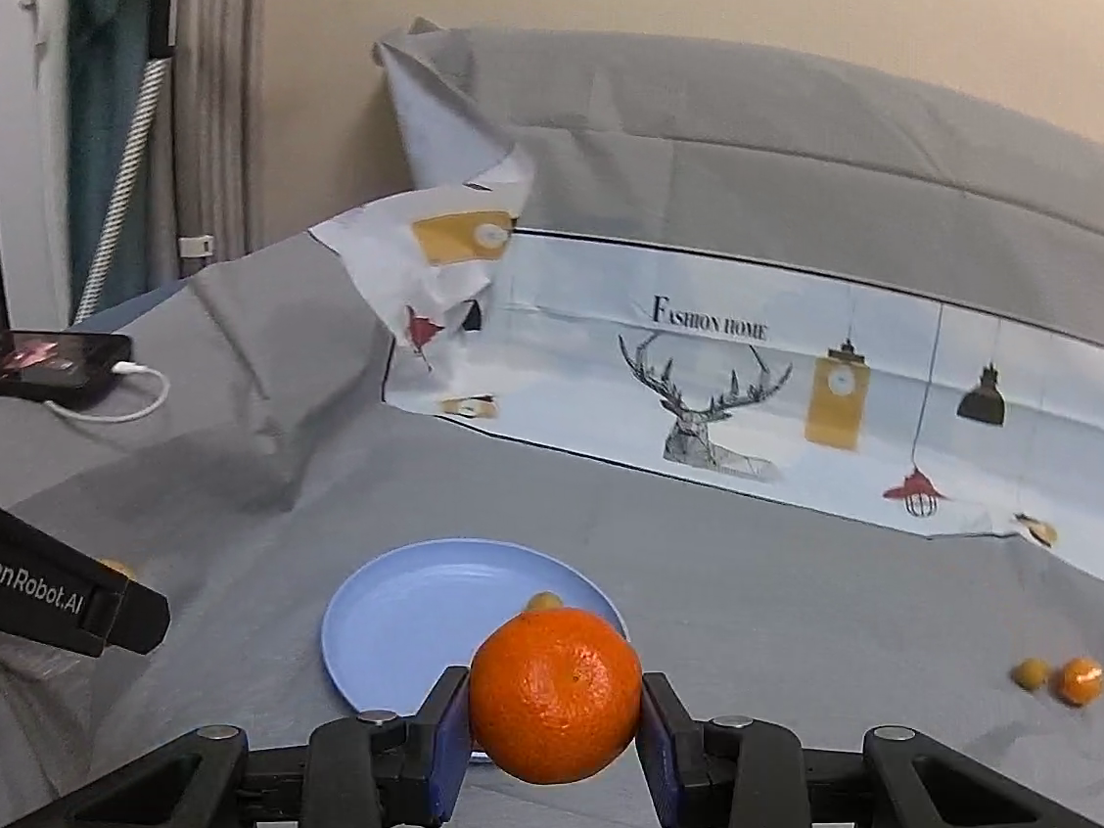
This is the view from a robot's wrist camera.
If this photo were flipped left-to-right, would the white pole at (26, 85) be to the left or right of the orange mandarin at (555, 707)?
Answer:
right
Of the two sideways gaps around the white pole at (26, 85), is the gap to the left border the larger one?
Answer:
no
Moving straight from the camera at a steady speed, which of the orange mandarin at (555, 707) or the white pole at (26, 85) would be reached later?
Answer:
the white pole
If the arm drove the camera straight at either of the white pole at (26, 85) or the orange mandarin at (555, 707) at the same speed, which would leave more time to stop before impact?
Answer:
the white pole
